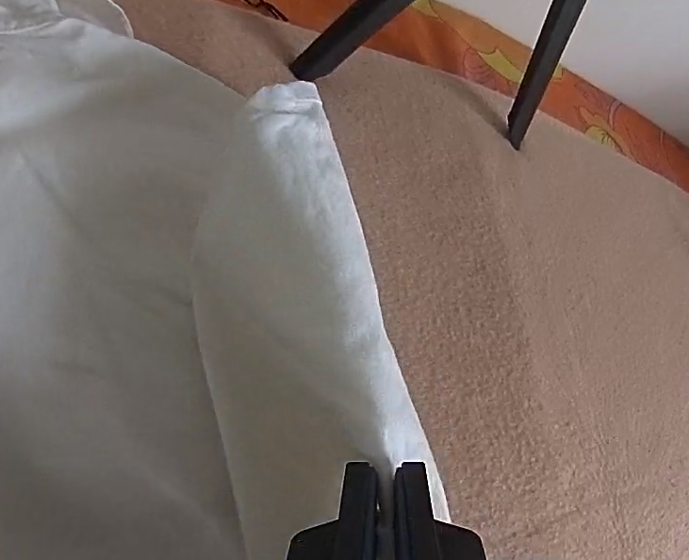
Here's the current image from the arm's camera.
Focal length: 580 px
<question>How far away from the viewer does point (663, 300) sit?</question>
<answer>Maybe 309 mm.</answer>
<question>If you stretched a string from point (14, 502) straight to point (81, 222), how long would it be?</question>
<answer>~77 mm</answer>
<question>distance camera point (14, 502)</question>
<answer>The camera is 112 mm from point (14, 502).</answer>
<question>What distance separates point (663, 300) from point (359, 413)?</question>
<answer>They're about 259 mm apart.</answer>
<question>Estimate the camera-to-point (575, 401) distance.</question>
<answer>That's 224 mm.</answer>
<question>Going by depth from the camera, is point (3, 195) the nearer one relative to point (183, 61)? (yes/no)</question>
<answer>Yes.</answer>
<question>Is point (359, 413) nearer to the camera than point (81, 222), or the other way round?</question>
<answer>That would be point (359, 413).</answer>
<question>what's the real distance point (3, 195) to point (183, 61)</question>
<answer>Around 90 mm, point to point.</answer>
